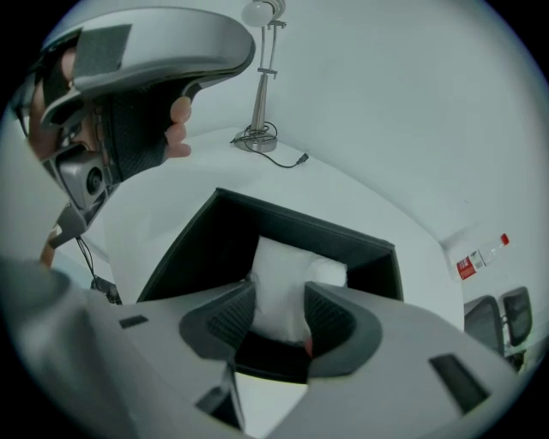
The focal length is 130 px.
Q1. Let me know the depth of the point near <287, 270>. Measure in centimeters.
A1. 12 centimetres

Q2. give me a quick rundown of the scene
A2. Fisheye wrist view over a white table, with a gripper's two dark ribbed jaws around something white and soft-looking above an open black box. A second hand-held gripper device is at upper left with a person's fingers on it, and a metal lamp stands at the back of the table. Off to the right there's a clear bottle with a red cap and some dark chairs.

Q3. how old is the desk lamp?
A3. Can't tell the lamp's age from a photo.

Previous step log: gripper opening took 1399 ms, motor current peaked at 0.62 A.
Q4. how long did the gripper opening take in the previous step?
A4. It took 1399 ms.

Q5. In terms of depth, which comes first from the camera: the box near <202, 249> or the surface at <208, 144>?
A5. The box near <202, 249>

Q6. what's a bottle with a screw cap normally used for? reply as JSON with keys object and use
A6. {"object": "bottle", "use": "holding and pouring drinks"}

